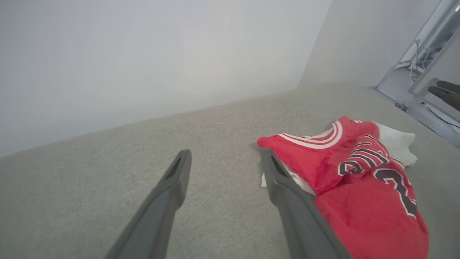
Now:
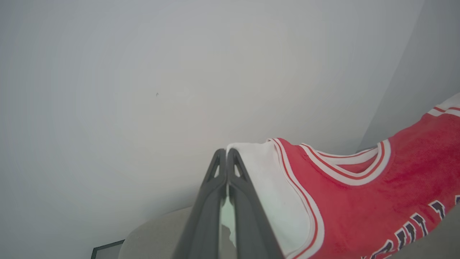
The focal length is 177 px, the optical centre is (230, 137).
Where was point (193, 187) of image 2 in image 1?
[101, 122]
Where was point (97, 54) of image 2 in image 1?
out of view
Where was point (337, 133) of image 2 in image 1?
[283, 60]
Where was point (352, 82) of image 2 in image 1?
out of view
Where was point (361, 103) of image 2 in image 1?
[308, 20]
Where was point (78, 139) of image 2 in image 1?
out of view
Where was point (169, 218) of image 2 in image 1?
[44, 148]
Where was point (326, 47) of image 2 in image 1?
out of view
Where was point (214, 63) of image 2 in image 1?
out of view
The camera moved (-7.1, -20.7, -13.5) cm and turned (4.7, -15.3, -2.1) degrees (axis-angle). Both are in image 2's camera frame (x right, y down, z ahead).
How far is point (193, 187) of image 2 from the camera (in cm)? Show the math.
Match in image 1: (101, 122)
Lens distortion: small
Corrected for the turn = (101, 122) rotated by (-4.7, 15.3, 2.1) degrees = (163, 134)
Shift in y = 134 − 187 = -53 px
Pixels from centre = 134 − 137 = -3 px
Depth = (focal length × move down − pixels from centre × move ahead) ÷ shift = (177 × (-20.7) − (-3) × (-13.5)) ÷ (-53) = (-3663.9 − 40.5) ÷ (-53) = -3704.4 ÷ (-53) = 69.9 cm
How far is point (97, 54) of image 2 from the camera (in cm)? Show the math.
Match in image 1: out of view, so can't triangulate
Depth ≈ 35.6 cm
